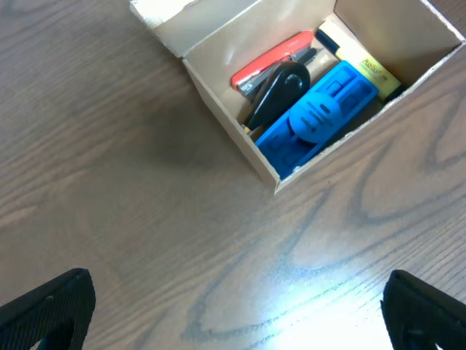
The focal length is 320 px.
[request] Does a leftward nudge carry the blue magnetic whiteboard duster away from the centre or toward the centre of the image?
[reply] Toward the centre.
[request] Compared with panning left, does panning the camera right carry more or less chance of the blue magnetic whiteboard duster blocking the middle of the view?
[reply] More.
